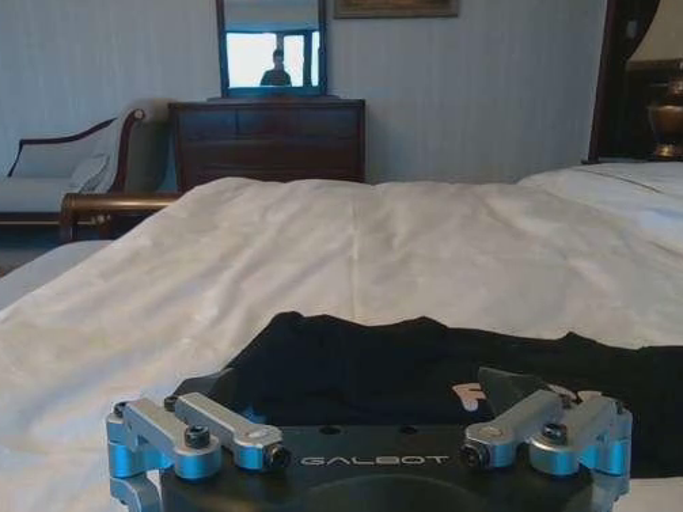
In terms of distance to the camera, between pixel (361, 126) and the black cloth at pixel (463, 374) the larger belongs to pixel (361, 126).
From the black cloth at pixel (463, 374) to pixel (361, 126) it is 9.3 ft.
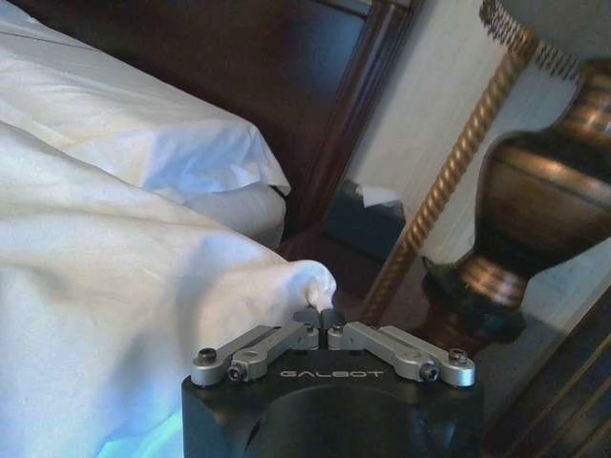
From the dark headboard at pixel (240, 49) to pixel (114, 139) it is 1.6 ft.
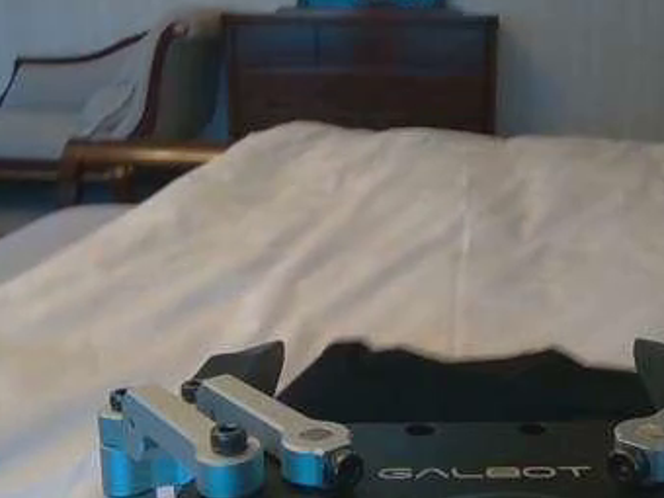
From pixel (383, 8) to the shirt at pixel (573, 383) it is 10.5 ft.
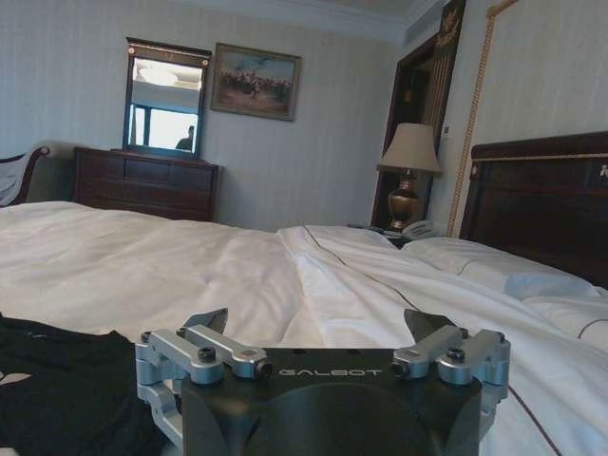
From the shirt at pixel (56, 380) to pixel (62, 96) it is 12.3 ft.
